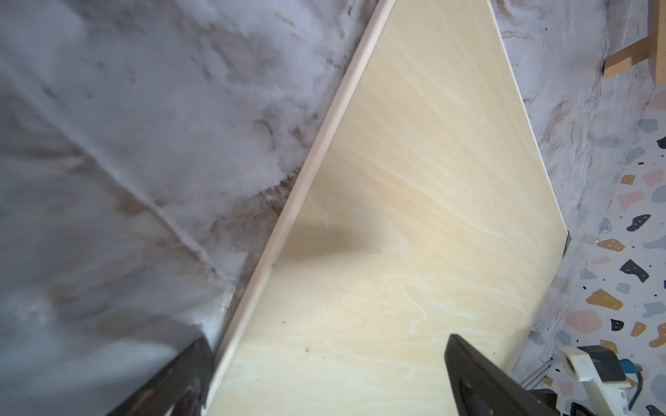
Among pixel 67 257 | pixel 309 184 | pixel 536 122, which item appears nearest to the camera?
pixel 67 257

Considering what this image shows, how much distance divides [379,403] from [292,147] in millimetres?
183

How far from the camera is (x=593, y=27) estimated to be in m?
0.24

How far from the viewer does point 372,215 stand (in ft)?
0.40

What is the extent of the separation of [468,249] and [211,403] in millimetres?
192

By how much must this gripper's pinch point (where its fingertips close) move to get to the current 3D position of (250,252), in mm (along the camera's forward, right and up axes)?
(1, -32, 36)

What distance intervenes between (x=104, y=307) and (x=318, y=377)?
0.10m

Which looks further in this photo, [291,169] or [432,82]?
[432,82]

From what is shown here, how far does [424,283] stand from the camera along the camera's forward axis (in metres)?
0.17

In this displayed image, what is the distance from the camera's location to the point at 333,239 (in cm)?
11.2

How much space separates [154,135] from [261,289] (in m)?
0.07

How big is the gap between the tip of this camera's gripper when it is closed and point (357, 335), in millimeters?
49

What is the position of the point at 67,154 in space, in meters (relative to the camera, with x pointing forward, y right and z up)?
(0.062, -0.070, 0.016)

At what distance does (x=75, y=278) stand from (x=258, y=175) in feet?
0.20

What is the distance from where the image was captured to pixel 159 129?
0.235ft

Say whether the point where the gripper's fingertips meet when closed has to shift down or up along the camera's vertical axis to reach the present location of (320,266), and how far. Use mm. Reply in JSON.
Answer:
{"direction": "up", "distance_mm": 28}

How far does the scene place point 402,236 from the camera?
0.455ft

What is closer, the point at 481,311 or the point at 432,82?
the point at 432,82

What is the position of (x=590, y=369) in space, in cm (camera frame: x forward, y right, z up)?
(28.2, 31.6, -17.3)

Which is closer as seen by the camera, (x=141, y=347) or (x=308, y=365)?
(x=141, y=347)

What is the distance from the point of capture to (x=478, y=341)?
0.26 m

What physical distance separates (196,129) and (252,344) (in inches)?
3.31

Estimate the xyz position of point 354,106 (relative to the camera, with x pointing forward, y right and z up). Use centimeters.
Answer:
(10.3, 1.1, 4.6)

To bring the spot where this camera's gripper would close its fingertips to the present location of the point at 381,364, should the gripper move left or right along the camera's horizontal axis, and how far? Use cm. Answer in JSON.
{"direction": "right", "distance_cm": 3.6}

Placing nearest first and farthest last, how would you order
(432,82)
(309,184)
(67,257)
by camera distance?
(67,257) → (309,184) → (432,82)

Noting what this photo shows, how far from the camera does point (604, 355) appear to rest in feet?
0.93

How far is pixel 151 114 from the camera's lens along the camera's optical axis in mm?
70
